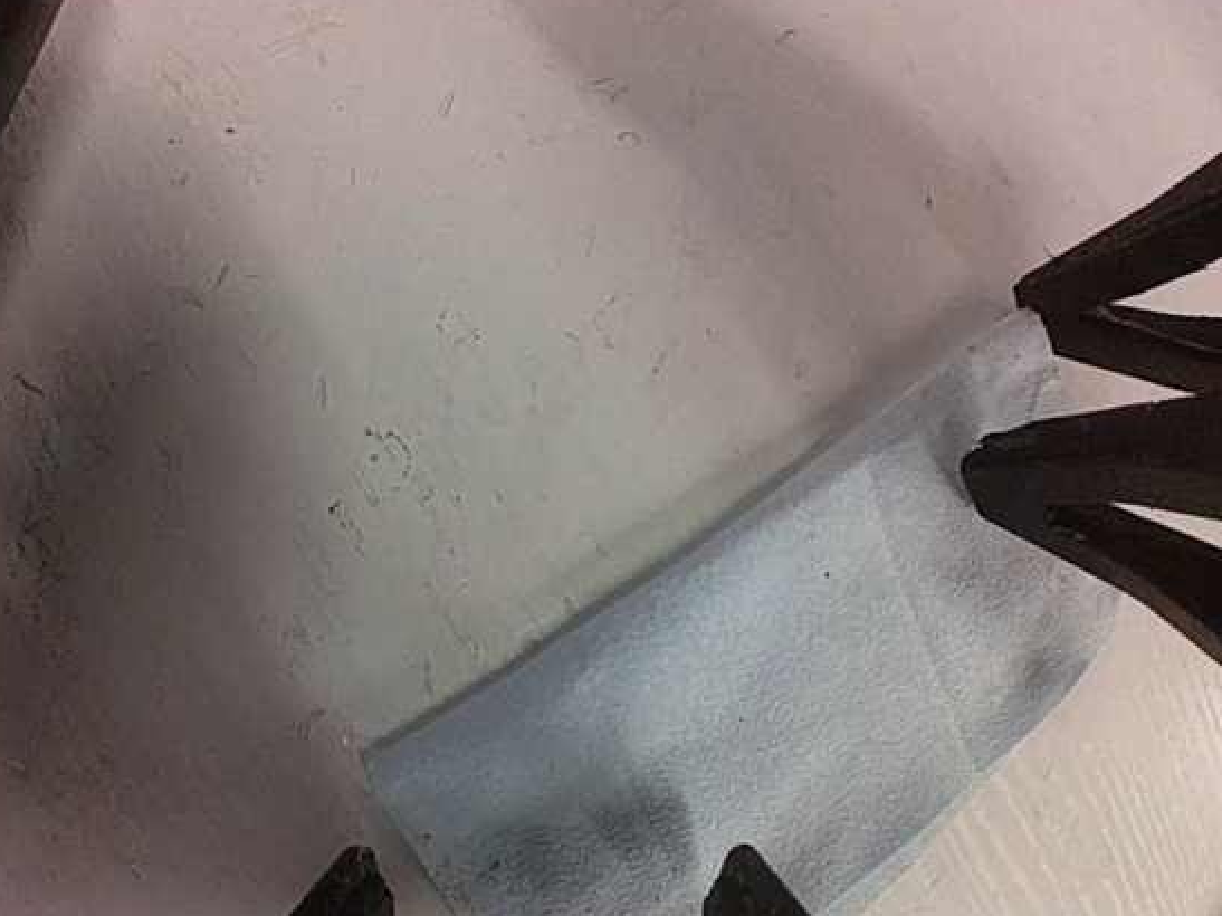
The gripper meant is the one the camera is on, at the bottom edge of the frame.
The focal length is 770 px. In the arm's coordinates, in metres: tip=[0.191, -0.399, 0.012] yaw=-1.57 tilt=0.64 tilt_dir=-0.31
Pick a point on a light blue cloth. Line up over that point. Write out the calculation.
Light blue cloth: pixel (809, 687)
Where the gripper would land: (540, 871)
Error right in the picture ≈ 0.043 m
Error up in the picture ≈ 0.025 m
Picture right, in the arm's axes = (cos(yaw), sin(yaw)) = (cos(-1.57), sin(-1.57)) = (0.001, -1.000)
Picture up, in the arm's axes = (-sin(yaw), cos(yaw)) = (1.000, 0.001)
Move = error right × picture right + error up × picture up = 0.043 × (0.001, -1.000) + 0.025 × (1.000, 0.001) = (0.025, -0.043) m
Goal = tip + move = (0.191, -0.399) + (0.025, -0.043) = (0.216, -0.442) m
Length of the move = √(0.025² + (-0.043)²) = 0.050 m
Lined up before moving (within 0.02 m)? 0.050 ≥ 0.02, so no
